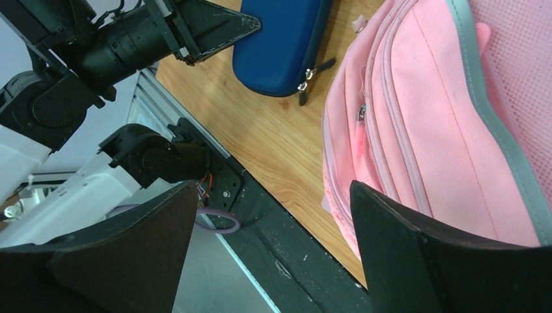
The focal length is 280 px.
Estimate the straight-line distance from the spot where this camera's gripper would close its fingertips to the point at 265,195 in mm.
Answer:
249

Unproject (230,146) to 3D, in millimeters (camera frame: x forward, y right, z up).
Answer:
(444, -68, 14)

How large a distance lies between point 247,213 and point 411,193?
0.872 feet

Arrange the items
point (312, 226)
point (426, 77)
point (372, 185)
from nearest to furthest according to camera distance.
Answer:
point (426, 77)
point (372, 185)
point (312, 226)

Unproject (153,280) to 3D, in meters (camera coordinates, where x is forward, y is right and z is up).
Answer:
(0.097, -0.042, -0.044)

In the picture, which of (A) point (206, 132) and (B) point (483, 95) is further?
(A) point (206, 132)

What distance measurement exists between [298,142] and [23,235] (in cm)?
33.2

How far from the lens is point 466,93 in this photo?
0.540ft

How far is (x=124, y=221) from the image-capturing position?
0.090 metres

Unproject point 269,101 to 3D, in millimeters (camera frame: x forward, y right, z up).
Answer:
(391, -5, 75)

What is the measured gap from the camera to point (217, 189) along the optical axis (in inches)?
17.76

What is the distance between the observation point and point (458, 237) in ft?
0.240

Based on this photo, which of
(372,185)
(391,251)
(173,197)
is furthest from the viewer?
(372,185)

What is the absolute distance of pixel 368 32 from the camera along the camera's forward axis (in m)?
0.231

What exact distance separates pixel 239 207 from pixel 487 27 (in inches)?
13.99

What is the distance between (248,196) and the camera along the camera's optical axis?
1.365ft

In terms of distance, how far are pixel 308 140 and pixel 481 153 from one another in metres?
0.206

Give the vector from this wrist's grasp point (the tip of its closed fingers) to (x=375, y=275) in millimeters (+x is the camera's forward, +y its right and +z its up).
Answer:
(-39, 47, -30)

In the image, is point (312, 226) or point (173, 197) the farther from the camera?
point (312, 226)

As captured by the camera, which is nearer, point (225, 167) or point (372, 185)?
point (372, 185)

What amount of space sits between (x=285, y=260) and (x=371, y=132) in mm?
222

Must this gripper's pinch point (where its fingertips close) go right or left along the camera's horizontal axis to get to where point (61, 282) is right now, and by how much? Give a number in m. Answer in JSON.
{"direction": "left", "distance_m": 0.037}

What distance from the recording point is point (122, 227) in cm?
8.5

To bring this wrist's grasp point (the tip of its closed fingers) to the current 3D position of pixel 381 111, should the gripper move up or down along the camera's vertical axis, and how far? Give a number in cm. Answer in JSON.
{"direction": "up", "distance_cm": 5.2}

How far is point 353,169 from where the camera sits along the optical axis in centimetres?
25.3

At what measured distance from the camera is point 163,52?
312mm

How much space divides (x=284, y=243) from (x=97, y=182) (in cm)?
24.9
